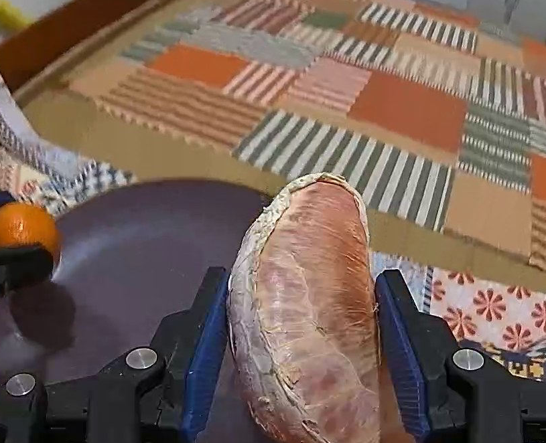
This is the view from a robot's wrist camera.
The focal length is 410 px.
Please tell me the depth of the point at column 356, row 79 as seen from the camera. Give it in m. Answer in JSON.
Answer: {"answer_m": 0.686}
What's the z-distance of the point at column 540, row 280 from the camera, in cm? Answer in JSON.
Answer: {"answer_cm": 42.5}
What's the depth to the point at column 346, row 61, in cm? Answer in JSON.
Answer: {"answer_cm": 73.1}
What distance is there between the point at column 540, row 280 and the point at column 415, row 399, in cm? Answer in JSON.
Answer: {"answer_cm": 46.0}
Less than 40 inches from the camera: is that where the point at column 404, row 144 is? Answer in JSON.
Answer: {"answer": true}
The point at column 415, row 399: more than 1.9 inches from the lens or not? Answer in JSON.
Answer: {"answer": true}
